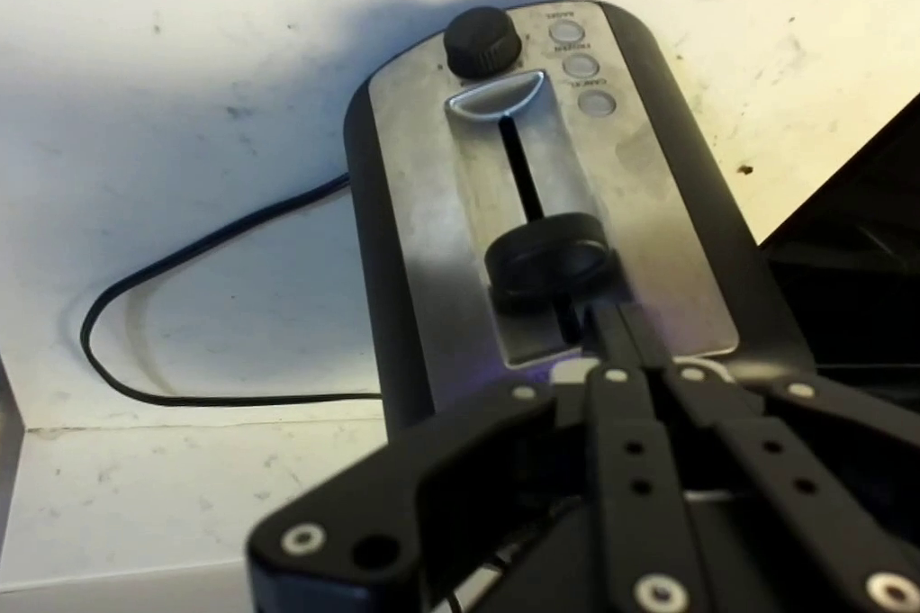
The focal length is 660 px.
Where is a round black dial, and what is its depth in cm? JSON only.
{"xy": [481, 42], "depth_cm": 23.1}
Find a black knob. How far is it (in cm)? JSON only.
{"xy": [548, 257], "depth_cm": 18.9}
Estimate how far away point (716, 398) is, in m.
0.119
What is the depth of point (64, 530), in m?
0.461
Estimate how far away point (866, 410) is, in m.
0.113
